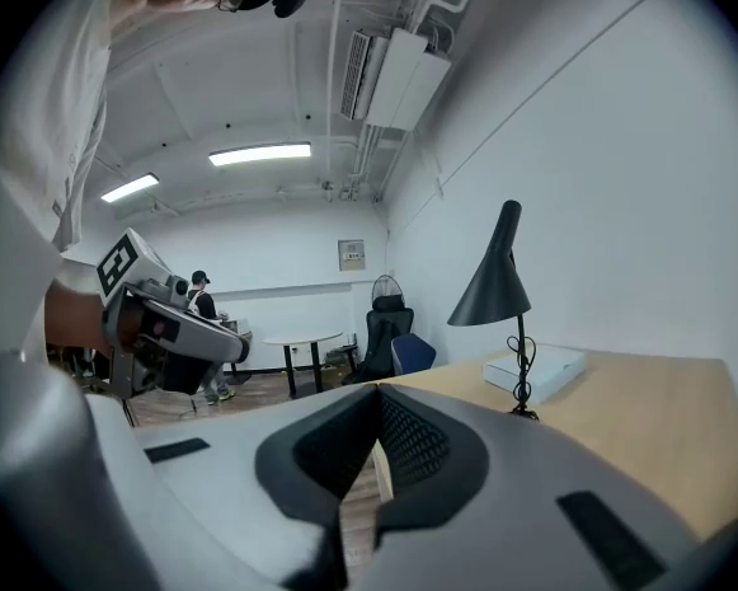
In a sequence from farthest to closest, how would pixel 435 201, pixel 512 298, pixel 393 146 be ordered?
pixel 393 146
pixel 435 201
pixel 512 298

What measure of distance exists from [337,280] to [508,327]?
2.741 metres

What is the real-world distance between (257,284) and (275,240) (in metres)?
0.810

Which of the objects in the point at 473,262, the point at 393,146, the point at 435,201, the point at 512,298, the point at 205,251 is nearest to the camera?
the point at 512,298

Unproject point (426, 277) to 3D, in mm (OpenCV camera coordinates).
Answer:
(684, -214, 2228)

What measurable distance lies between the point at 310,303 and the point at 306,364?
3.423 ft

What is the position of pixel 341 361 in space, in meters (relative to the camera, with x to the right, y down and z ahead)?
(-0.448, 1.046, 2.952)

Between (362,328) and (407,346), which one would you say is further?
(362,328)

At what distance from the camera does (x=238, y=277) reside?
9.831 ft

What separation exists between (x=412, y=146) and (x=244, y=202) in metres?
3.065

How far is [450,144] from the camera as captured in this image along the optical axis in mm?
1406

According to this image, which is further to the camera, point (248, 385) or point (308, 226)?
point (308, 226)

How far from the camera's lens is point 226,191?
2736mm

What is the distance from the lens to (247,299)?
3036mm

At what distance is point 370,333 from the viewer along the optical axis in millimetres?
1877

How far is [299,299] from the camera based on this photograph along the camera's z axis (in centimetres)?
322.1

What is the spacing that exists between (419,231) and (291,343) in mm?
1960

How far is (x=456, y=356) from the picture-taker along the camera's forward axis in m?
1.706

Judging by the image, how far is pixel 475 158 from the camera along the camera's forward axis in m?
1.152

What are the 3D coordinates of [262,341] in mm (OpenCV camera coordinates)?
(-1822, 780, 3034)

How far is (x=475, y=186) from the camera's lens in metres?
1.224

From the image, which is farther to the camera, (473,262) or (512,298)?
(473,262)

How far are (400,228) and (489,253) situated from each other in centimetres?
274.6
